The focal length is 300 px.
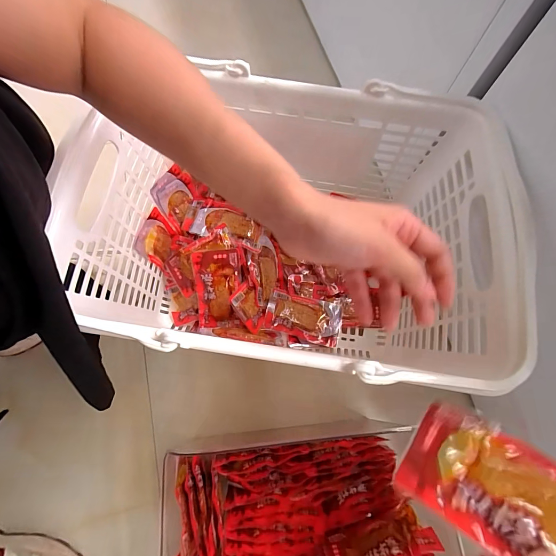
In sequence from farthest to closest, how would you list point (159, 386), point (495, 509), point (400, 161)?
point (159, 386) > point (400, 161) > point (495, 509)

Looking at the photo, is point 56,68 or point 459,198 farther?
point 459,198

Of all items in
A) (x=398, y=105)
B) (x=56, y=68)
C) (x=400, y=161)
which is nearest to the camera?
(x=56, y=68)

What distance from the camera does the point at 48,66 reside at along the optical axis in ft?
0.66

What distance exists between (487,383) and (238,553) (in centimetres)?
31.3

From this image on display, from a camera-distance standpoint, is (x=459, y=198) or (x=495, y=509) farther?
(x=459, y=198)

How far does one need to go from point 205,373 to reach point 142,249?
0.20 meters

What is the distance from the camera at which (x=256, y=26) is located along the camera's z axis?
0.87 meters

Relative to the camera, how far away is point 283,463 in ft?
1.18

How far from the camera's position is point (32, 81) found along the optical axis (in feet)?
0.69

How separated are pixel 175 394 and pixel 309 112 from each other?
425 millimetres

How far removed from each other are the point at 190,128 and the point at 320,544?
0.43m

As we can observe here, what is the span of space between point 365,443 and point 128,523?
0.32 meters

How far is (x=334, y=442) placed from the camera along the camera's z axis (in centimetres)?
37.2

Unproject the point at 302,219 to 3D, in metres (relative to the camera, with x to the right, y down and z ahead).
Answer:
(0.016, -0.039, 0.198)

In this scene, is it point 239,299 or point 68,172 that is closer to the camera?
point 68,172

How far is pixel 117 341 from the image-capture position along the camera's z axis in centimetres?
44.3

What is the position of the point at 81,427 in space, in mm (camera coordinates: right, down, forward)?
(-275, 209, 420)

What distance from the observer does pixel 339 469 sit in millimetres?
359

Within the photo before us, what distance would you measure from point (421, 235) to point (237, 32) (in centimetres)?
100.4

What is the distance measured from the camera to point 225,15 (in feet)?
2.88

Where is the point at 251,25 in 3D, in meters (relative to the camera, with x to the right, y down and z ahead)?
(-0.078, -0.727, 0.866)

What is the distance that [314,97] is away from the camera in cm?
34.4
